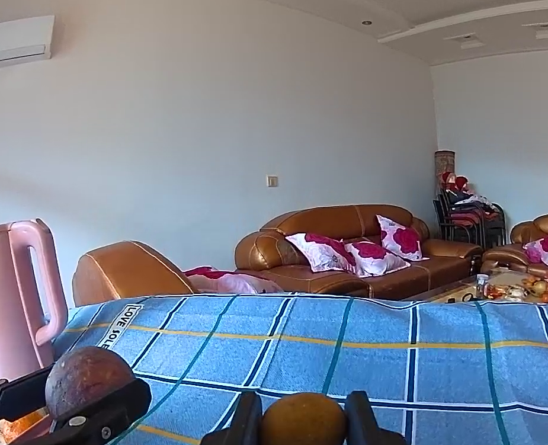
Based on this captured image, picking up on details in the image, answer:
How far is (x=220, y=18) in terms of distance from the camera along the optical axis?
107.48 inches

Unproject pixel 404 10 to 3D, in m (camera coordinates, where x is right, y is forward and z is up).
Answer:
(1.223, 3.087, 2.245)

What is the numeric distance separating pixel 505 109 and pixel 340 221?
263.5 centimetres

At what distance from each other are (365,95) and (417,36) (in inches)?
40.31

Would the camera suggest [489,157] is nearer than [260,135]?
No

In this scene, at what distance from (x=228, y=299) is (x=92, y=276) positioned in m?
1.094

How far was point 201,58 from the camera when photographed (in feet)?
8.688

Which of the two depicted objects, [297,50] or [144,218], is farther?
[297,50]

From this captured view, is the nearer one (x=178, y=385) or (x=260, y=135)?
(x=178, y=385)

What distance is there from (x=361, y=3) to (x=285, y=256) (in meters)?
2.572

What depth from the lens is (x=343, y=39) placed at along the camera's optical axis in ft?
11.423

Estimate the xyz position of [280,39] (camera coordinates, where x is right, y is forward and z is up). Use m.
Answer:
(0.030, 3.057, 1.707)

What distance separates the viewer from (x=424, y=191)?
4132 millimetres

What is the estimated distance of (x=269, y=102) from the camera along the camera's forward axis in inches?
117.93

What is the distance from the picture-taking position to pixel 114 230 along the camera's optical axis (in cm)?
229.8

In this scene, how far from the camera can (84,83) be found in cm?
216.4

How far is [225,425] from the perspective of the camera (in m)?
0.271

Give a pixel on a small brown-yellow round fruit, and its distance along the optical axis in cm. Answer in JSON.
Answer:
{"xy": [303, 432], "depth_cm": 9.3}
